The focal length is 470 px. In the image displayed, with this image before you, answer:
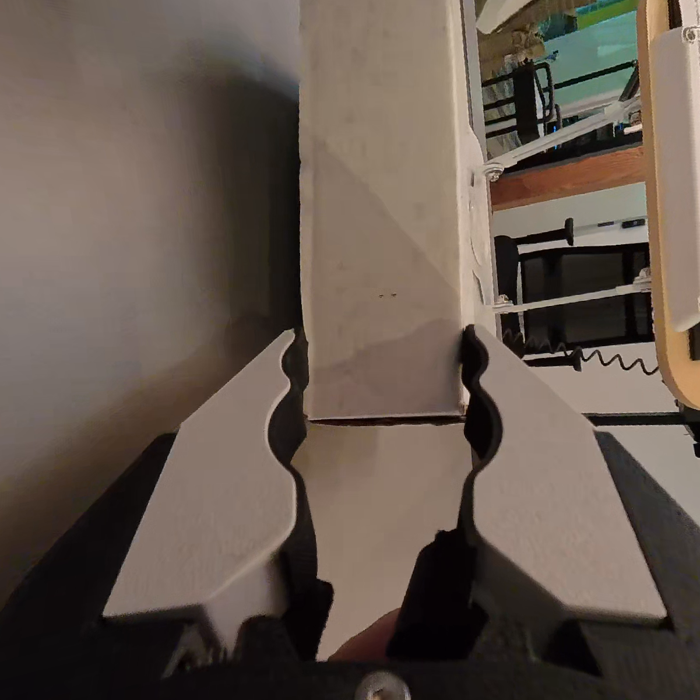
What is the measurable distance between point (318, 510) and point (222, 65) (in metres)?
0.167

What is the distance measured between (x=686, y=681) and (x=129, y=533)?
0.077 m

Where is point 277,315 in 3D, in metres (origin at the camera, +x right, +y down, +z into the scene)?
(-0.026, -0.012, 0.182)

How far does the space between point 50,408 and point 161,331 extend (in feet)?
0.115

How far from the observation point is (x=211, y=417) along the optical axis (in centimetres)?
9.7

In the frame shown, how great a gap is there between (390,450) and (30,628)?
208mm

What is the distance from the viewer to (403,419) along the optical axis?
5.72 inches

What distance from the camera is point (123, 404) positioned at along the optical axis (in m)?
0.124

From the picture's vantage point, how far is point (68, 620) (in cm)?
6.1

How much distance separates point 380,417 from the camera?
5.52 inches

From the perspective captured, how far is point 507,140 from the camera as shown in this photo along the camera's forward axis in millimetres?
4164

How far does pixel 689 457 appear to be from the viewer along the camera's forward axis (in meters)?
3.724

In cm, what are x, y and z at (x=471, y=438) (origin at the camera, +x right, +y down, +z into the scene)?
(3.0, 2.2, 10.9)

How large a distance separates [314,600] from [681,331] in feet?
1.042

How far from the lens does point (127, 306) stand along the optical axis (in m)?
0.128

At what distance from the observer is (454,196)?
14.3 cm

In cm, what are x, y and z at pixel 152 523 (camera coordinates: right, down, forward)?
(-3.0, 2.7, 7.4)
